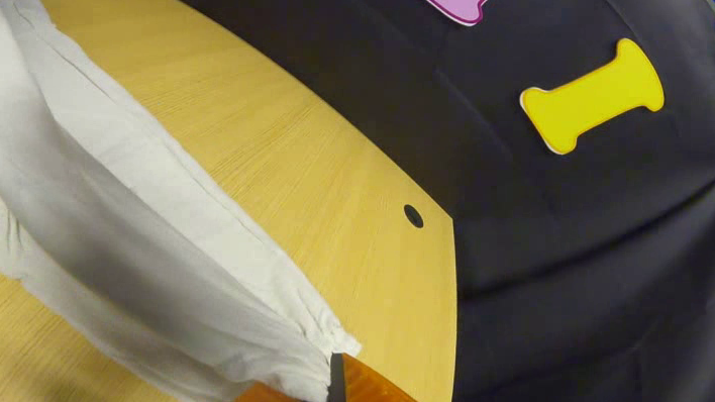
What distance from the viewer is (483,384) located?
2.051ft

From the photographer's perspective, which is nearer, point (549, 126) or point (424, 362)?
point (424, 362)

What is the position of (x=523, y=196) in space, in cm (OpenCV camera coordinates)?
(37.6, -1.6, 66.2)

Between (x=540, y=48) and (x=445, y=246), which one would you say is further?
(x=445, y=246)

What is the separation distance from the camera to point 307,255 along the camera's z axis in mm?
368

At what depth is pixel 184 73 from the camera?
16.80 inches

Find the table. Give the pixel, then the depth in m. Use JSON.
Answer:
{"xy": [268, 139], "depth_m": 0.464}

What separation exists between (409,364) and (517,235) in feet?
1.677

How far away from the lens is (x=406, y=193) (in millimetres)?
672

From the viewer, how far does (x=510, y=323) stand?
2.205 ft

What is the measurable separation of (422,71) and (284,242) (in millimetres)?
407

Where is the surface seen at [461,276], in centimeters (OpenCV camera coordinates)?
(27.3, 21.6, 79.1)

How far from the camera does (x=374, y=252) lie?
0.463 m

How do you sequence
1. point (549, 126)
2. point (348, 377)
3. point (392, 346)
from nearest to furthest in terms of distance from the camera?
point (348, 377) < point (392, 346) < point (549, 126)

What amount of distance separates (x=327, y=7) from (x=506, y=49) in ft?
1.010

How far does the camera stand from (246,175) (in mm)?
385

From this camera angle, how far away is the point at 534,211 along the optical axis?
2.234 feet

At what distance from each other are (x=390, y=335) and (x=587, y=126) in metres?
0.539
